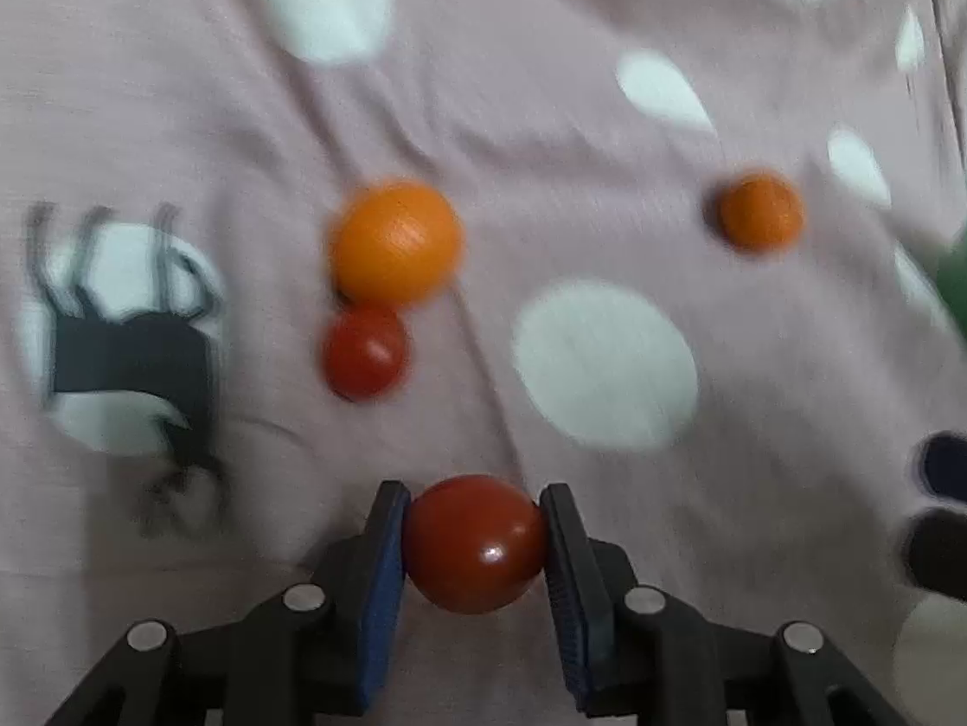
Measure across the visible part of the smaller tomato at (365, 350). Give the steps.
Real span ≈ 2.6 cm
Edges: (365, 310), (365, 401)
Span in pixels = 401 - 310 = 91 px
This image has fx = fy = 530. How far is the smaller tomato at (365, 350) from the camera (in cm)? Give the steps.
Distance = focal length * real span / span in pixels = 530 * 2.6 / 91 = 15.1 cm
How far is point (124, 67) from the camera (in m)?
0.123
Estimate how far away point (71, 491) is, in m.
0.115
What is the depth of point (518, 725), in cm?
10.6
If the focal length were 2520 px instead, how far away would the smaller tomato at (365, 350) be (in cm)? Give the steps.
Distance = focal length * real span / span in pixels = 2520 * 2.6 / 91 = 72.0 cm
